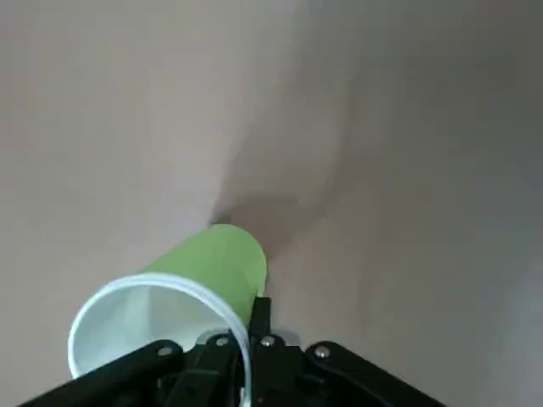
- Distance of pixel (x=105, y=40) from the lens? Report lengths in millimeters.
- Looks like 224 mm.
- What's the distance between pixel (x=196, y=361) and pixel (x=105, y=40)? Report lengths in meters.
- Estimated: 0.224 m.
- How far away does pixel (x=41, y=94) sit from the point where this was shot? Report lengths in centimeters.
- The camera is 23.4 cm from pixel (x=41, y=94).
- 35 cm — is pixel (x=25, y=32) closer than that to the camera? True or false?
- True.
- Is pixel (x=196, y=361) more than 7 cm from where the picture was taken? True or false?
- True.
